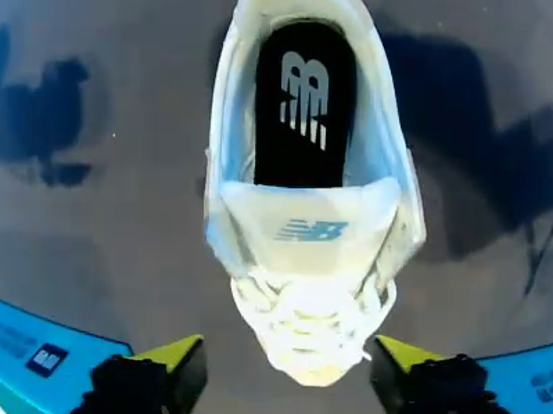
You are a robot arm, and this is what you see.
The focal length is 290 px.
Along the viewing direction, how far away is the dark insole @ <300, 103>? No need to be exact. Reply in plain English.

It's 165 mm away.

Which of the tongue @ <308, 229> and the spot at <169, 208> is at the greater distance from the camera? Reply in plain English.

The farther one is the spot at <169, 208>.

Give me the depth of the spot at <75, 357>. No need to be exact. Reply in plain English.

Maybe 266 mm.

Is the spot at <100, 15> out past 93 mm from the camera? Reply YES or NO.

YES

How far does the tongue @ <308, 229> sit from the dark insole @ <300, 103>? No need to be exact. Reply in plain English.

It's about 92 mm.

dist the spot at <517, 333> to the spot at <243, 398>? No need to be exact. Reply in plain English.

About 348 mm, straight-line.

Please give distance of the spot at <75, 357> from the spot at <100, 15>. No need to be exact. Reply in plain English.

Roughly 383 mm in a straight line.

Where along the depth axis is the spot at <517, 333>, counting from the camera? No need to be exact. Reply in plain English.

The camera is 234 mm from the spot at <517, 333>.

